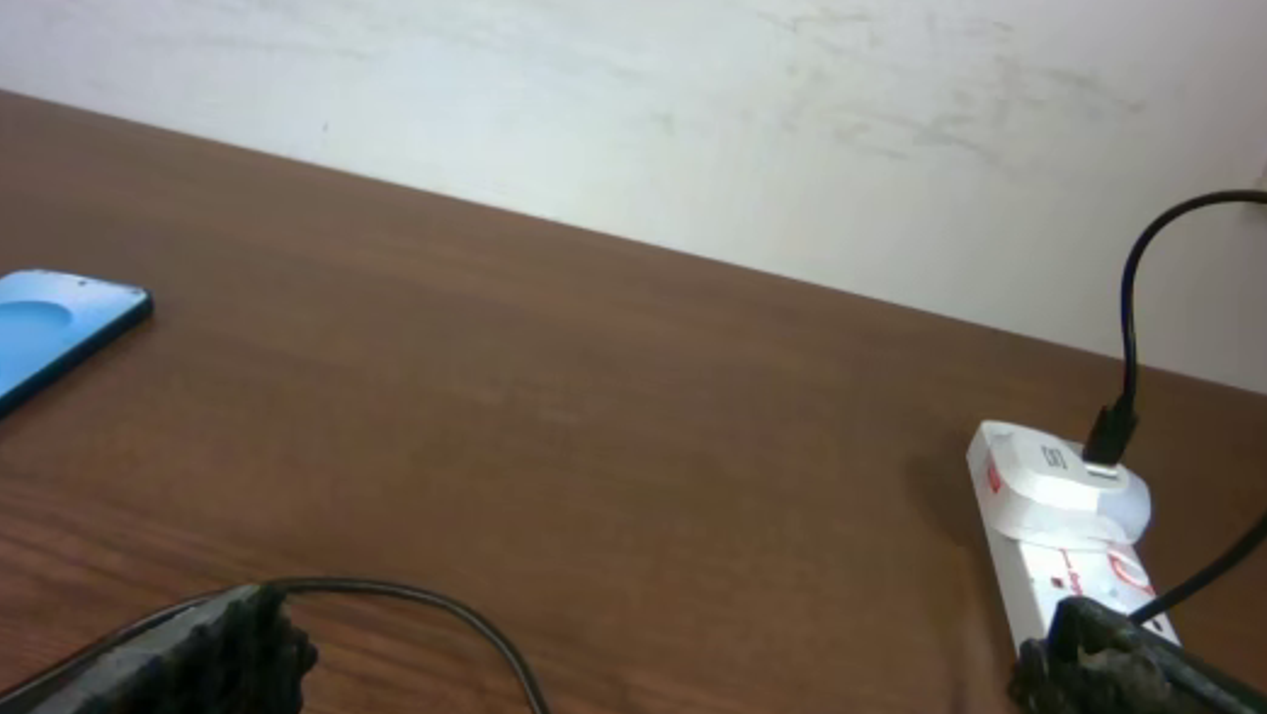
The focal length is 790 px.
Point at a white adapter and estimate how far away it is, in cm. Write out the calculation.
Location: (1064, 511)
Edges: (986, 538), (1146, 495)
Span in the image = √((1146 − 986)² + (538 − 495)²) = 166 px
Real span ≈ 7.4 cm
Depth = focal length × real span ÷ span in the image = 790 × 7.4 ÷ 166 = 35.2 cm
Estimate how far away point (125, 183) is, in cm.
54.2
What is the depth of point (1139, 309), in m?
0.603
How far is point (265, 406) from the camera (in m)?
0.372
